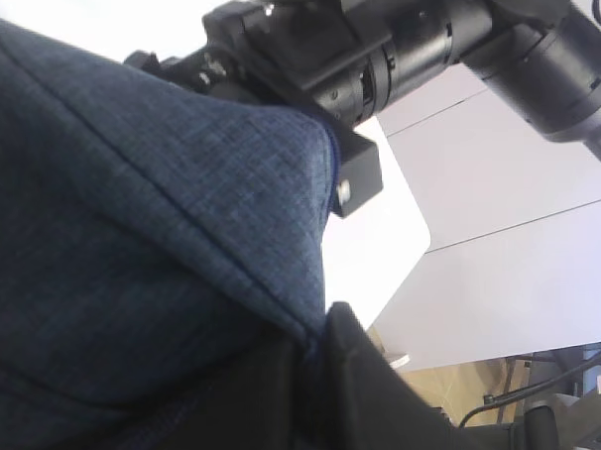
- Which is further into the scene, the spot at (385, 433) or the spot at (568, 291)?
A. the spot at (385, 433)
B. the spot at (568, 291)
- B
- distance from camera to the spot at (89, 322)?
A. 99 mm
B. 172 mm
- A
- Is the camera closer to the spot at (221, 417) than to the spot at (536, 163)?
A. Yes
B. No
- A
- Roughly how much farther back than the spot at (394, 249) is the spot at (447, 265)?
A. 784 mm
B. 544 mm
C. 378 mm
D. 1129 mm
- A
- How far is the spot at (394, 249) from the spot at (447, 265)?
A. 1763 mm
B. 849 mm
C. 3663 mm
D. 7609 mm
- B
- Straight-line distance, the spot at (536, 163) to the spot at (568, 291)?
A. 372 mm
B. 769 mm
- A
